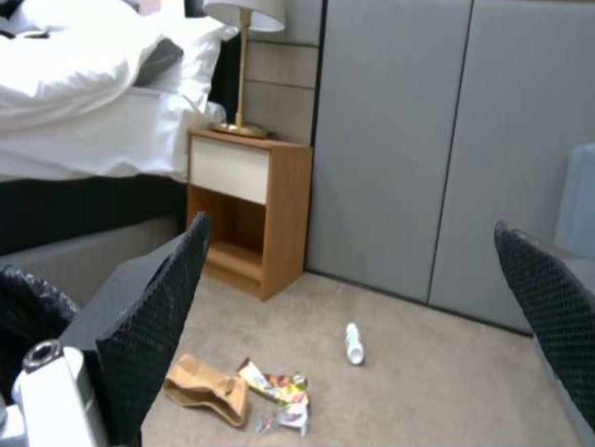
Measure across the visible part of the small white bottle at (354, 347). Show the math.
Actual size ≈ 11.6 cm
Opposite edges: (353, 323), (356, 365)
Size in the image = √((356 − 353)² + (365 − 323)²) = 42 px
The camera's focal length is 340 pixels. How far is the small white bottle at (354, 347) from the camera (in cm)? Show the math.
Depth = focal length × actual size ÷ size in the image = 340 × 11.6 ÷ 42 = 93.9 cm
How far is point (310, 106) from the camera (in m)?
1.394
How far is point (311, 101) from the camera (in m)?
1.389
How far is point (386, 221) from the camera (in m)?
1.384
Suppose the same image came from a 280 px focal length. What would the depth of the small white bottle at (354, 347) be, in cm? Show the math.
Depth = focal length × actual size ÷ size in the image = 280 × 11.6 ÷ 42 = 77.3 cm
